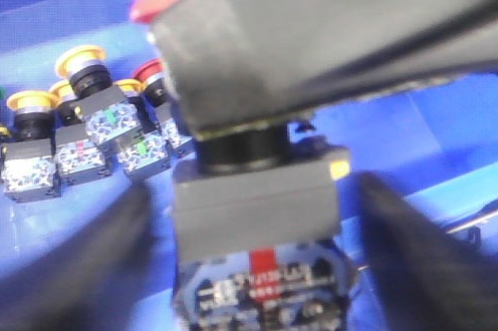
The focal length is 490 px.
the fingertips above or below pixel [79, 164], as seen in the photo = below
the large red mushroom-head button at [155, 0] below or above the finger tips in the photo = above
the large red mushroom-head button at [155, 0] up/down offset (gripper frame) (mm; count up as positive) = 54
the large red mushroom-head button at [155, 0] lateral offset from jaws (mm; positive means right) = -20
